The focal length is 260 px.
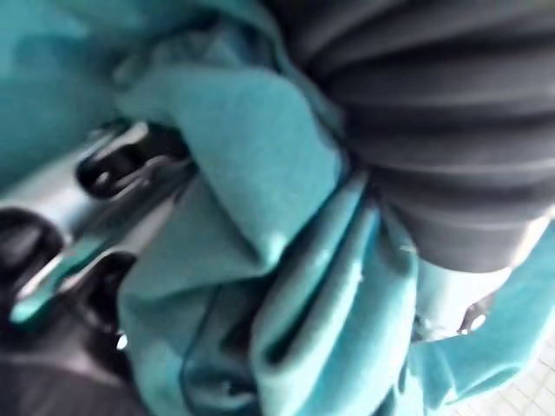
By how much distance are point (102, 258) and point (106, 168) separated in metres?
0.021

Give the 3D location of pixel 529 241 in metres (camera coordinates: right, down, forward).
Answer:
(0.057, 0.006, 0.060)

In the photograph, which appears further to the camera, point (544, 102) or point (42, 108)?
point (42, 108)

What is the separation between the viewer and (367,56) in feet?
0.159

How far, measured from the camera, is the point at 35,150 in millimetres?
65

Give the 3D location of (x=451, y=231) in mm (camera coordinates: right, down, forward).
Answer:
(41, 4, 64)

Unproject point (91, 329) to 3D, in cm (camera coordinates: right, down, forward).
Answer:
(-4.5, 2.7, 6.2)

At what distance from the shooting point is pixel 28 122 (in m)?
0.064

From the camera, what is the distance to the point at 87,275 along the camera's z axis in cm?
6.2

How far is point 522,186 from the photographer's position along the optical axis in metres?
0.049

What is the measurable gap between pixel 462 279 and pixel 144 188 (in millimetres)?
87

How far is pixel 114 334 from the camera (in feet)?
0.209

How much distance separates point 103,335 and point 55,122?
0.054 m

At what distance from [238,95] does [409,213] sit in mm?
48

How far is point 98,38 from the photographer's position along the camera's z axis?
0.060 meters

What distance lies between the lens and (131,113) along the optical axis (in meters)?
0.063

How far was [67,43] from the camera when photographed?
0.199 ft

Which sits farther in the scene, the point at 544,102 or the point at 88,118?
the point at 88,118

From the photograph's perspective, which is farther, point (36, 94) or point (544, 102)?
point (36, 94)

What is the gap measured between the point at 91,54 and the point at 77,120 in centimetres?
1.6
